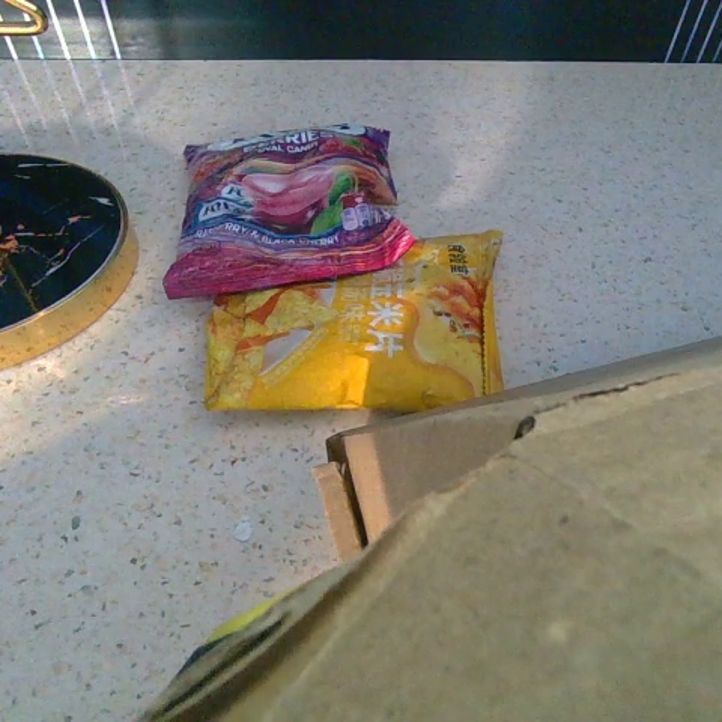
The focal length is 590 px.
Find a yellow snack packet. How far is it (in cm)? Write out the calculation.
Location: (397, 337)
Opposite edges: (207, 350), (493, 316)
Size in the image = sqrt((493 - 207)**2 + (350 - 316)**2) = 288 px
Real size ~ 13.5 cm
Distance = focal length * real size / size in the image = 590 * 13.5 / 288 = 27.7 cm
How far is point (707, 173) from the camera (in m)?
0.45
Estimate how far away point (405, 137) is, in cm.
43.3
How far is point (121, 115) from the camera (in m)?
0.41
